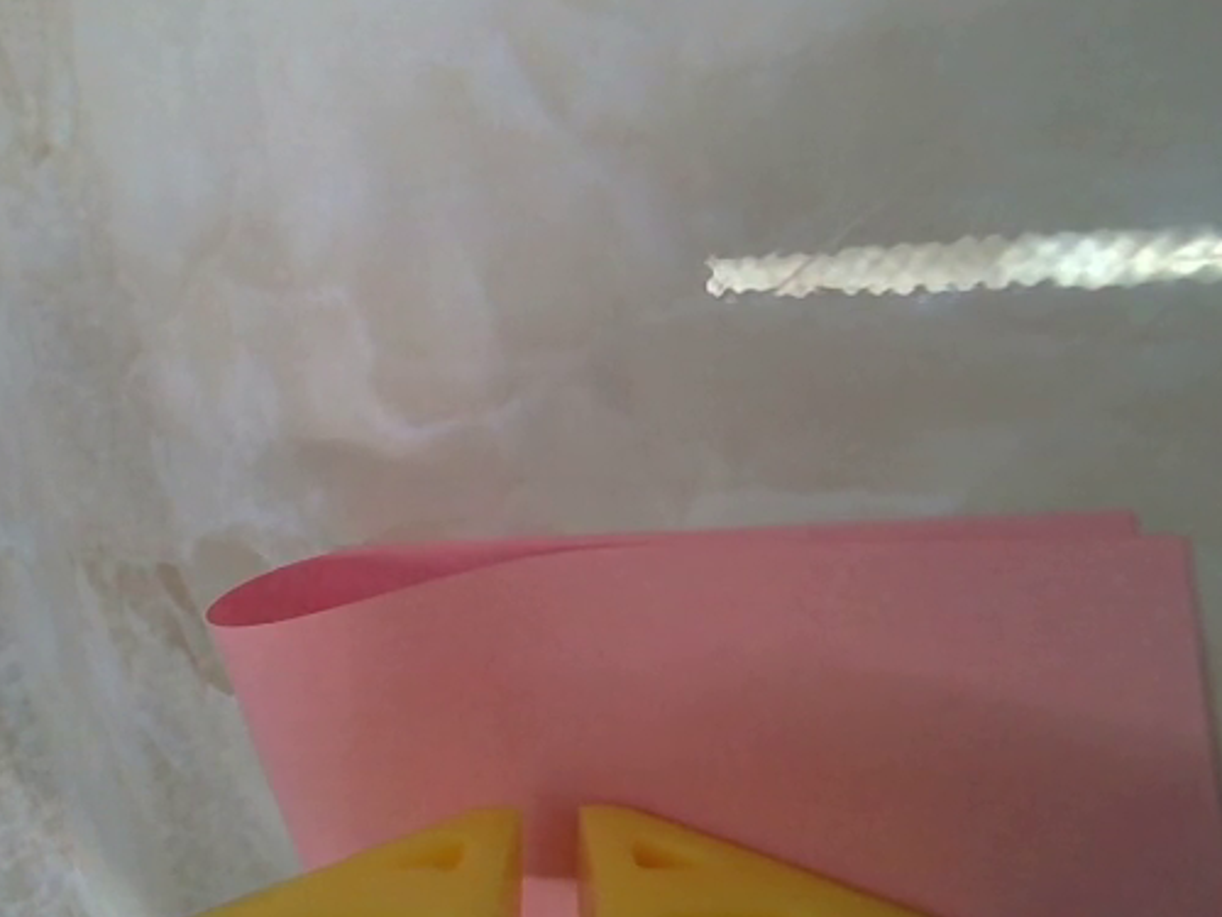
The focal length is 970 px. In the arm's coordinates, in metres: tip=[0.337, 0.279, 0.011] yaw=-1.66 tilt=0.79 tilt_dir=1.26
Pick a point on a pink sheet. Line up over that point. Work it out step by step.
Pink sheet: pixel (947, 715)
Spot straight below the gripper: (562, 845)
Error right in the image ≈ 0.034 m
Error up in the image ≈ 0.028 m
Image right, in the arm's axes = (cos(yaw), sin(yaw)) = (cos(-1.66), sin(-1.66)) = (-0.089, -0.996)
Image up, in the arm's axes = (-sin(yaw), cos(yaw)) = (0.996, -0.089)
Move = error right × image right + error up × image up = 0.034 × (-0.089, -0.996) + 0.028 × (0.996, -0.089) = (0.025, -0.036) m
Target = tip + move = (0.337, 0.279) + (0.025, -0.036) = (0.362, 0.243) m
Length of the move = √(0.025² + (-0.036)²) = 0.044 m
Lined up to begin with (within 0.02 m)? 0.044 ≥ 0.02, so no
